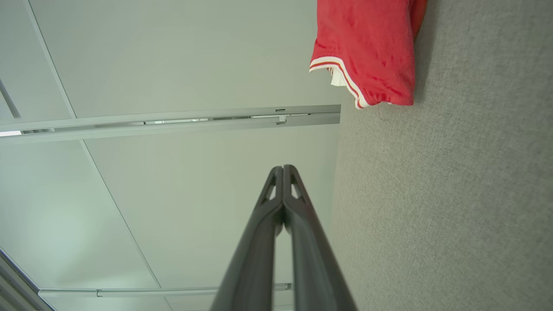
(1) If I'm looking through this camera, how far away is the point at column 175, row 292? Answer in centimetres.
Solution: about 115.0 cm
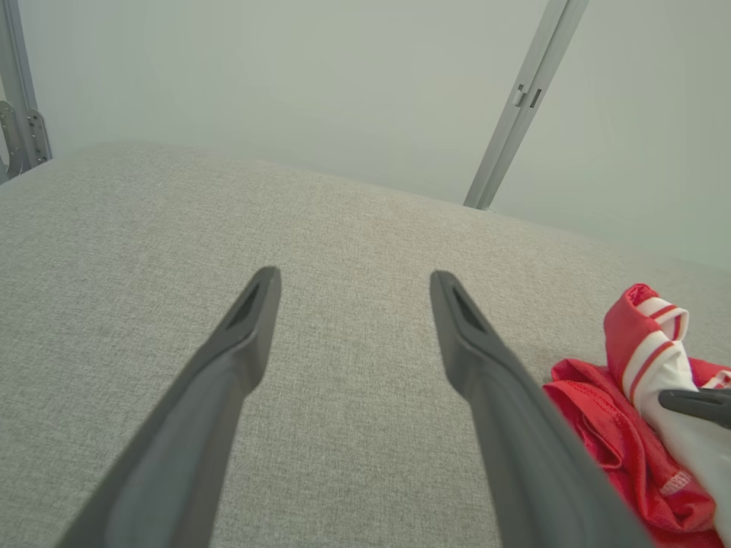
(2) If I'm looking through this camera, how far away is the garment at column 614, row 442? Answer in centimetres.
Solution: about 21.9 cm
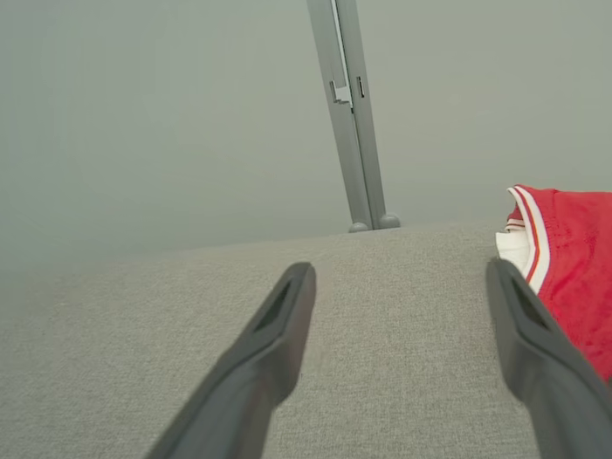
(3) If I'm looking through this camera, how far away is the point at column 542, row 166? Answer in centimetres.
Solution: about 70.2 cm
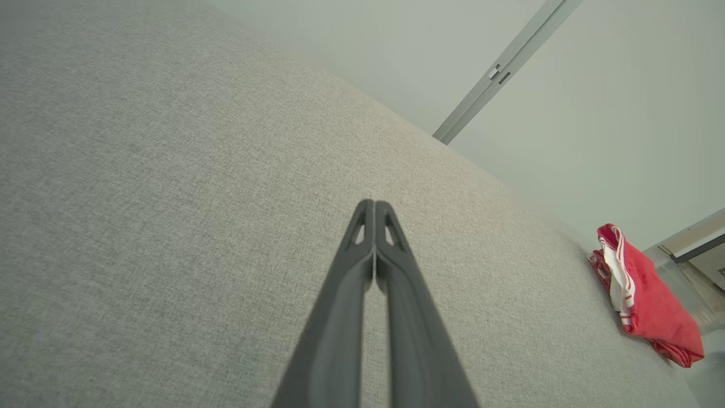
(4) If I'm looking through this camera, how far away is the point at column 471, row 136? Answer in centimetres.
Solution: about 80.6 cm
